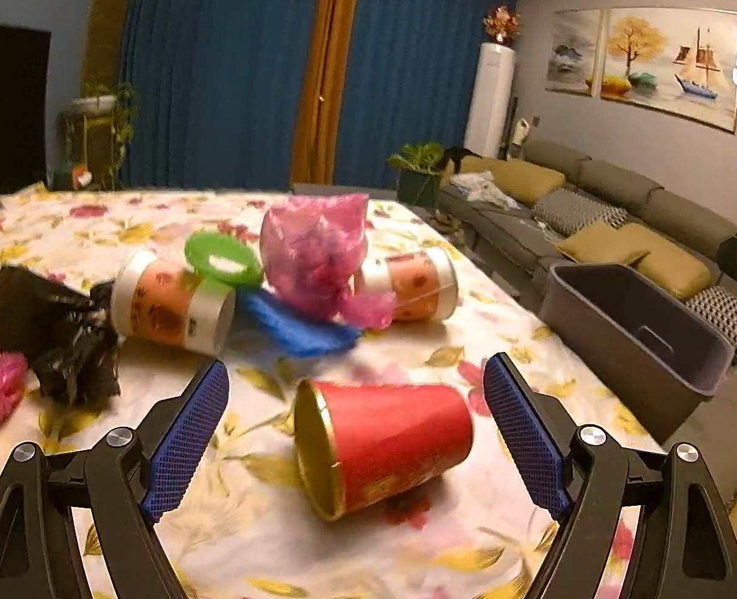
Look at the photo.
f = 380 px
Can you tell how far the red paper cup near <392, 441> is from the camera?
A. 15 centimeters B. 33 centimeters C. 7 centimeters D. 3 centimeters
A
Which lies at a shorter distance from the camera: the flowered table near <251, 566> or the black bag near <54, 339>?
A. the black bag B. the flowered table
B
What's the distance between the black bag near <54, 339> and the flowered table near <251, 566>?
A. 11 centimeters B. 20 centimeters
B
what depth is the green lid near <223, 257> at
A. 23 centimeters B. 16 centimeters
A
